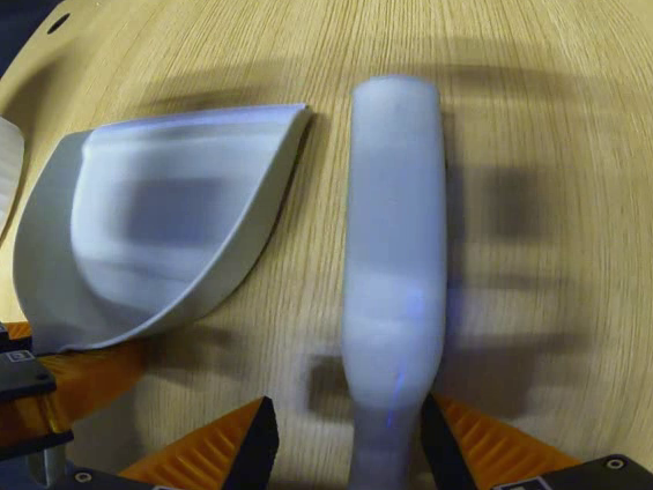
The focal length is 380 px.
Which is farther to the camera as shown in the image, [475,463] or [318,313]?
[318,313]

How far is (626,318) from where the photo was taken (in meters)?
0.125

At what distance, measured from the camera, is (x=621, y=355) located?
0.403ft

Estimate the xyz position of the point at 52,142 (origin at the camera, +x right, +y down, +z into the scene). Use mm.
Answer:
(-246, -103, 252)

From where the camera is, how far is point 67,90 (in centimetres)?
26.8

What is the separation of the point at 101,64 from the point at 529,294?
1.284 feet

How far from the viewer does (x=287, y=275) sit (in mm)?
172

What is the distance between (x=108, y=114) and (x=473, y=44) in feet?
0.862

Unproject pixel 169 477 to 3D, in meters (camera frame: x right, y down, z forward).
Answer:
(-0.045, 0.075, 0.079)

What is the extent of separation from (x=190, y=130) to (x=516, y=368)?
8.83 inches

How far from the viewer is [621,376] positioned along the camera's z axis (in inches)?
4.74

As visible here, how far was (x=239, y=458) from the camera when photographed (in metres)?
0.094

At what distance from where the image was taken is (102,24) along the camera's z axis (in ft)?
0.956

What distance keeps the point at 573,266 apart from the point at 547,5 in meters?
0.199

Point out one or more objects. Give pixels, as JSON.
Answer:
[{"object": "broom", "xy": [393, 245]}]

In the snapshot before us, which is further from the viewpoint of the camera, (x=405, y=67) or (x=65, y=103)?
(x=65, y=103)

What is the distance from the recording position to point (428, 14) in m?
0.183

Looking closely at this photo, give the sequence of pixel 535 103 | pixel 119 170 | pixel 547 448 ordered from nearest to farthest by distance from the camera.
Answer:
pixel 547 448
pixel 535 103
pixel 119 170
